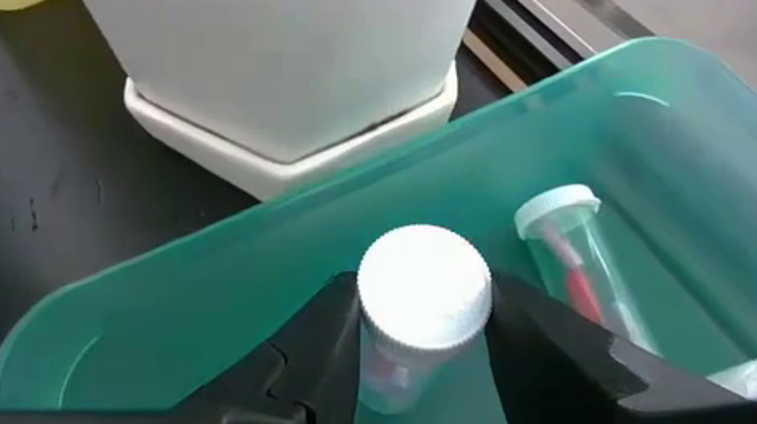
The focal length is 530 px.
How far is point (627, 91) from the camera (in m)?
0.14
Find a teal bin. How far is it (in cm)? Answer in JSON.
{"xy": [738, 220], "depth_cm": 14.8}
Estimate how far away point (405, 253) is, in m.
0.10
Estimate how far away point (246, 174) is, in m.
0.18
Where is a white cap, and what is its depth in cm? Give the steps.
Location: (423, 274)
Edge pixels: (420, 227), (428, 364)
Size in the image = sqrt((428 - 420)^2 + (364 - 227)^2) = 137 px
True size: about 2.6 cm
Depth = focal length * true size / size in the image = 530 * 2.6 / 137 = 10.1 cm
